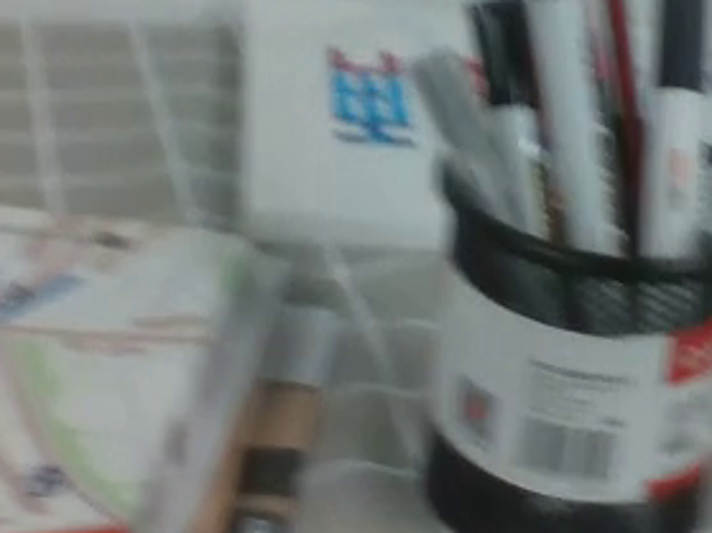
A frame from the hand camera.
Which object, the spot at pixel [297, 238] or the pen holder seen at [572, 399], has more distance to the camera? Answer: the spot at pixel [297, 238]
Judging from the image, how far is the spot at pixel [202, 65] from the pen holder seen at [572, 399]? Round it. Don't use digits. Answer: thirty-six centimetres
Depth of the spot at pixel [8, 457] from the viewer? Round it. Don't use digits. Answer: forty centimetres
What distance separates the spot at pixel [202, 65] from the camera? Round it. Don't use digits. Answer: seventy-two centimetres
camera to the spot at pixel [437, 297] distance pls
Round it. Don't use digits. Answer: fifty-five centimetres
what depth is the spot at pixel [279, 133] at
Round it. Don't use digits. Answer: sixty-three centimetres
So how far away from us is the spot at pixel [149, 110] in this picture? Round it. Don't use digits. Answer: sixty-seven centimetres
